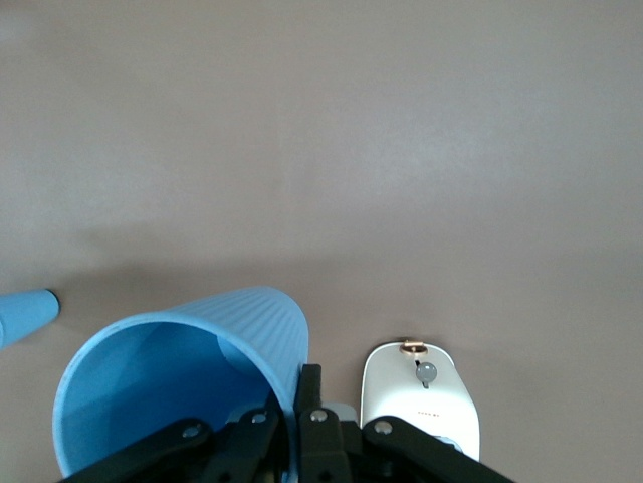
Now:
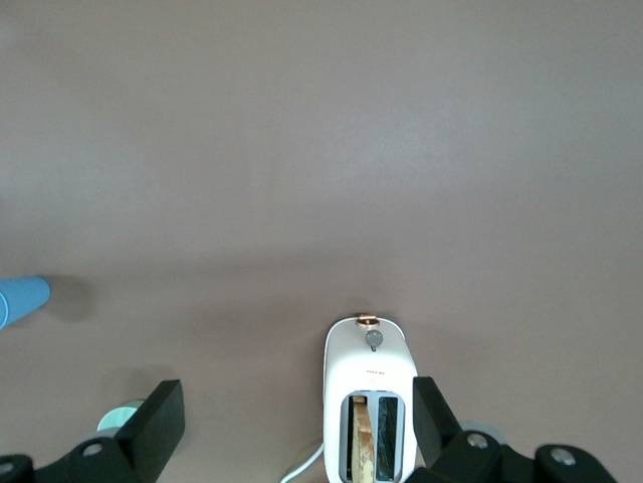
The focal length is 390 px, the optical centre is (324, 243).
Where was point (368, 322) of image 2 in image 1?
[414, 349]
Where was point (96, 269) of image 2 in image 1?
[112, 282]
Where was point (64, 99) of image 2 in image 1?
[81, 97]
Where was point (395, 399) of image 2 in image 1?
[451, 447]
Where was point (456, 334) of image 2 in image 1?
[514, 364]
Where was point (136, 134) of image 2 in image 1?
[156, 135]
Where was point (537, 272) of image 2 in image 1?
[612, 294]
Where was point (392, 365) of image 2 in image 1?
[448, 406]
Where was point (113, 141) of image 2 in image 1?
[131, 142]
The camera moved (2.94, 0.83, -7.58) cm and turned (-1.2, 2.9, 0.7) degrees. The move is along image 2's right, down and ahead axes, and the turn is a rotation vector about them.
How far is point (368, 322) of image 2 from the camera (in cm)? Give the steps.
In image 1: (414, 349)
Lens distortion: small
Corrected for the turn = (414, 349) rotated by (1.2, -2.9, -0.7) degrees = (394, 338)
Disparity in x = 394 - 368 = 26 px
Pixels from centre = 394 - 324 = 70 px
Depth = (focal length * move right - pixels from centre * move ahead) / disparity = (390 * 2.94 - 70 * (-7.58)) / 26 = (1146.6 - (-530.6)) / 26 = 1677.2 / 26 = 64.5 cm
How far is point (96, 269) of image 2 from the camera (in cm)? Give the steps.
In image 1: (112, 282)
Lens distortion: small
Corrected for the turn = (112, 282) rotated by (1.2, -2.9, -0.7) degrees = (87, 278)
Disparity in x = 87 - 96 = -9 px, too small to triangulate
Depth ≈ 68.9 cm
